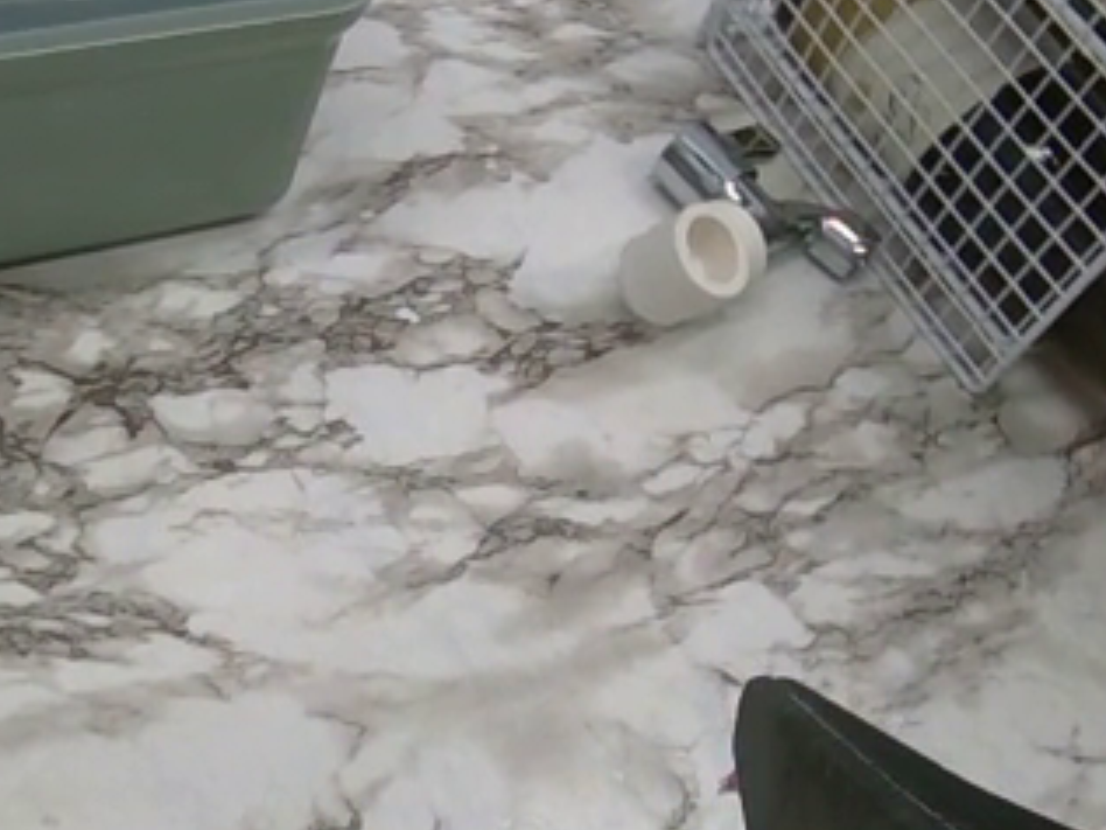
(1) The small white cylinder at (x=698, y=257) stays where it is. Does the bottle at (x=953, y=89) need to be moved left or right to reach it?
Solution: left
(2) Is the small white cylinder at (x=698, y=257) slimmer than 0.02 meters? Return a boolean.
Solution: false
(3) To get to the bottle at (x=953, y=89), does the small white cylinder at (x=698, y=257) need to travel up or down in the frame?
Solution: up
